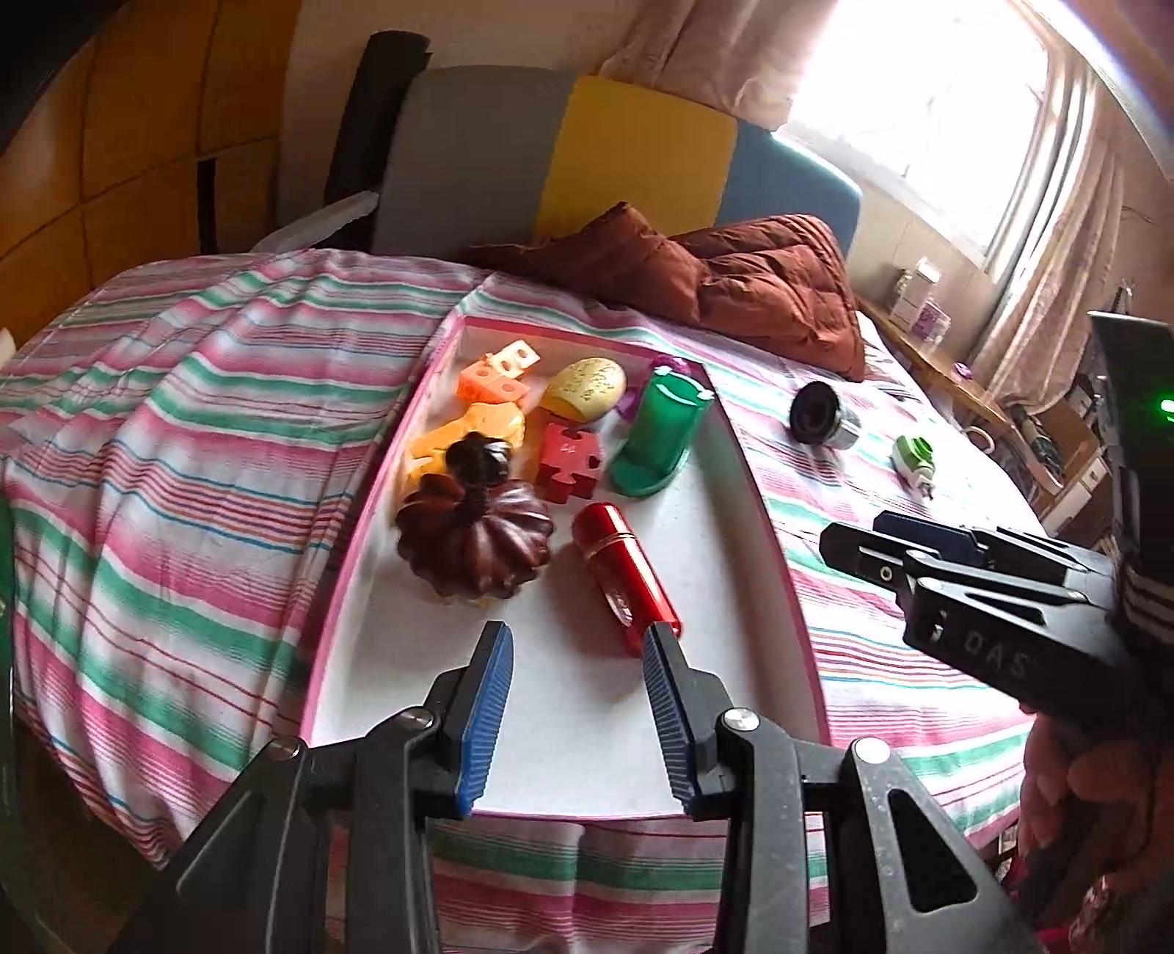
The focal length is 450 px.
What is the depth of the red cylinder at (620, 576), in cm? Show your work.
Real size ≈ 2.4 cm
Endpoints: (598, 588), (649, 562)
Size in pixels = √((649 - 598)² + (588 - 562)²) = 57 px
Distance = focal length · real size / size in pixels = 450 · 2.4 / 57 = 18.9 cm
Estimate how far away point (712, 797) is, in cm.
6.3
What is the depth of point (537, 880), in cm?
11.8
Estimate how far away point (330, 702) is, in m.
0.13
